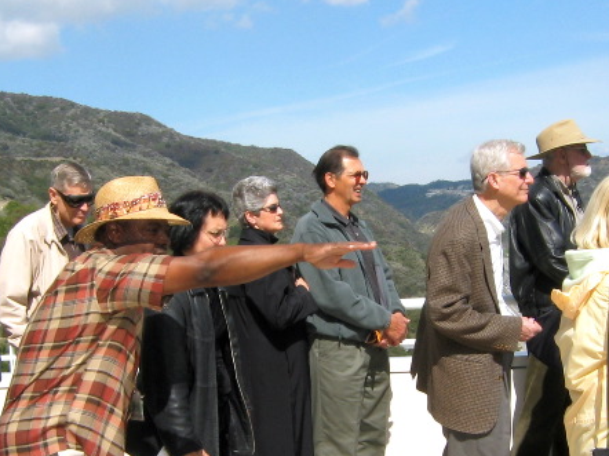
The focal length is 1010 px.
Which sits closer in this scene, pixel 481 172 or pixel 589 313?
pixel 589 313

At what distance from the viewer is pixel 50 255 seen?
4927mm

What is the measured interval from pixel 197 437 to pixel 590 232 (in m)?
1.57

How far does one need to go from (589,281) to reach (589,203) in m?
0.29

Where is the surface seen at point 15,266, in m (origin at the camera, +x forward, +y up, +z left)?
(4.88, -0.19, 1.39)

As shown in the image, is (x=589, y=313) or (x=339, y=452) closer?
(x=589, y=313)

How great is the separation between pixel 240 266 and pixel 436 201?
81.2ft

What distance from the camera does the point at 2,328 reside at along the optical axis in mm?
5075

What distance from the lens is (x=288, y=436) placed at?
4.85 metres

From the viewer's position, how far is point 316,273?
4985 mm

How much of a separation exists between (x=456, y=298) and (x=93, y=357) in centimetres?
164

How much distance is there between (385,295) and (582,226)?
2.12 metres

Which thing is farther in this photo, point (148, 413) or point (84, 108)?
point (84, 108)

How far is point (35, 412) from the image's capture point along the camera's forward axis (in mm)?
3057

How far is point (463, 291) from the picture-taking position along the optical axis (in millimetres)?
4112

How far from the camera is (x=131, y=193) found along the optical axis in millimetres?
3243

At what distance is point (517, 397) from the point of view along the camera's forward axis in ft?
18.0

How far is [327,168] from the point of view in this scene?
5187mm

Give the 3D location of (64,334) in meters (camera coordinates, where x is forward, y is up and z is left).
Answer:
(3.04, -0.32, 0.73)

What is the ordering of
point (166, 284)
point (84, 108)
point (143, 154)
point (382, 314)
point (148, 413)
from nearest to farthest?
point (166, 284)
point (148, 413)
point (382, 314)
point (143, 154)
point (84, 108)

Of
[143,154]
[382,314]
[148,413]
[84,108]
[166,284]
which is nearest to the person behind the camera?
[166,284]

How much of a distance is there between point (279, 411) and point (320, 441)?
36 cm

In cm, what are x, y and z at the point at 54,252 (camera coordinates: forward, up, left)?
(493, -12, 121)
